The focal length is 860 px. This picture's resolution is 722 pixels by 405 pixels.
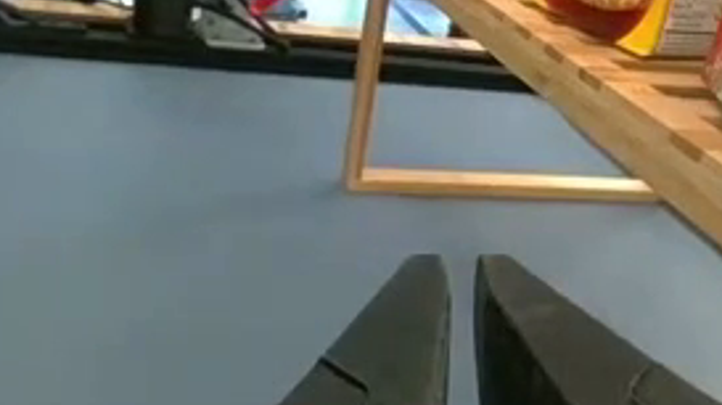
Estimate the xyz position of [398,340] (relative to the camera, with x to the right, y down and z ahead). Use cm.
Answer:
(0.3, 1.3, 8.0)

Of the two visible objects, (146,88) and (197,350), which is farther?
(146,88)

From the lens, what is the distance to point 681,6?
0.282m

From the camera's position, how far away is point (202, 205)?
49.7cm

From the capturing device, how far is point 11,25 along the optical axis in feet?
2.250

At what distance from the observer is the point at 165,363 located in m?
0.368

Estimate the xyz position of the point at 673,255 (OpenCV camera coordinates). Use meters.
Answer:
(0.205, 0.034, 0.558)

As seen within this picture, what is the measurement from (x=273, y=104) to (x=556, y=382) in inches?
24.38

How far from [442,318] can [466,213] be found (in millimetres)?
475

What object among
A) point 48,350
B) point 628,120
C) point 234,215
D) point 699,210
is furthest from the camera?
point 234,215

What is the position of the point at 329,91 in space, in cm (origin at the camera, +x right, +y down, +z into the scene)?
(-2.7, -9.5, 73.0)

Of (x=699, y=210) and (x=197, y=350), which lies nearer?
(x=699, y=210)

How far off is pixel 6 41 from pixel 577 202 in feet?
1.518

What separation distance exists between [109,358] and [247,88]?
372 millimetres

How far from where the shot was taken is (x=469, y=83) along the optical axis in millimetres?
854

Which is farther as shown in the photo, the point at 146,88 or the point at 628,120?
the point at 146,88

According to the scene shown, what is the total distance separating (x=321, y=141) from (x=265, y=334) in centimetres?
25.0

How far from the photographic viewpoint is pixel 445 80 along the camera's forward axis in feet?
2.775

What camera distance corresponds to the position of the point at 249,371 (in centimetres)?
37.3

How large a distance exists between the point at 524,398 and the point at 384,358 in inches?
0.54

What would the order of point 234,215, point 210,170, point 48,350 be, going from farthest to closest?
point 210,170 → point 234,215 → point 48,350

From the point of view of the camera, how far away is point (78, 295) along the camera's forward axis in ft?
1.304

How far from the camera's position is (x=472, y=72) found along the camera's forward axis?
0.853m
